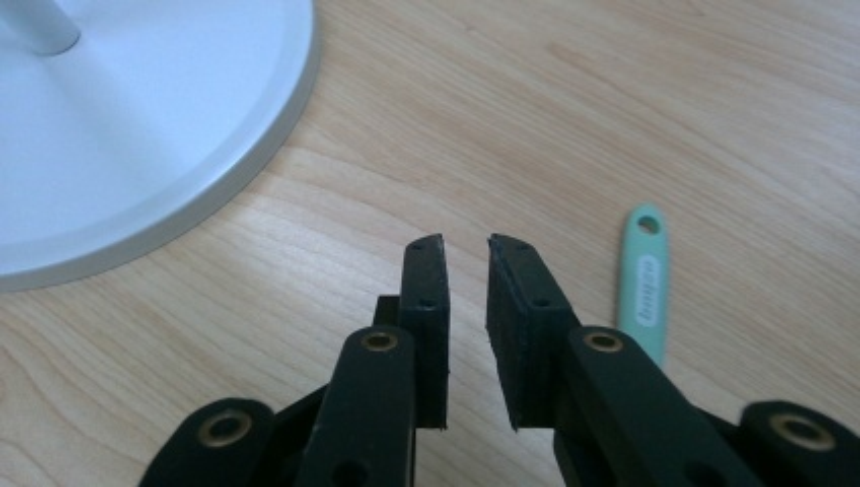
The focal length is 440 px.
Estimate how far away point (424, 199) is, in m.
0.163
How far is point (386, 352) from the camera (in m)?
0.068
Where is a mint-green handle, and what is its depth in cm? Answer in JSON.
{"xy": [643, 289], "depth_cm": 14.2}
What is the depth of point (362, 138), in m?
0.174
